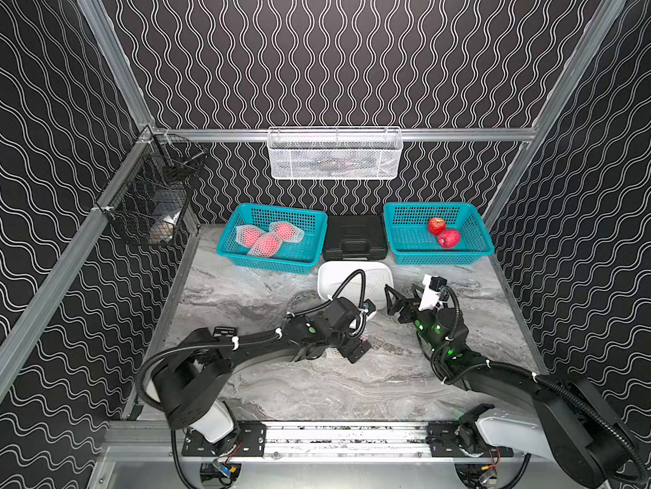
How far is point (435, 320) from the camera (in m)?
0.662
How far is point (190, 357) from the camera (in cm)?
49.5
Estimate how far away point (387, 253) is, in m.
1.098
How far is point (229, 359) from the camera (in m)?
0.464
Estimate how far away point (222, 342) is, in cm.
48.3
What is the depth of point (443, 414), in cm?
80.5
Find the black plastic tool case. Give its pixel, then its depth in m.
(348, 237), 1.114 m
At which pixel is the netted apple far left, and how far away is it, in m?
(247, 234), 1.099 m
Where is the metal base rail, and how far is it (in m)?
(440, 449), 0.745 m
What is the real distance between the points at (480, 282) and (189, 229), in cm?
113.8
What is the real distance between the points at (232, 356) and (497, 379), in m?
0.470
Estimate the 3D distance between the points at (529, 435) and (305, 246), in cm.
84.2
